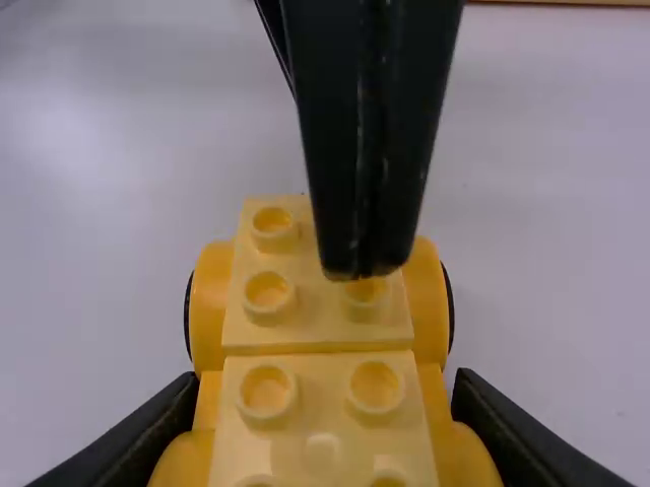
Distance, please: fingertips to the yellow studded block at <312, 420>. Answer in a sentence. From the end effector fingertips to the yellow studded block at <312, 420> it is 1.4 in.
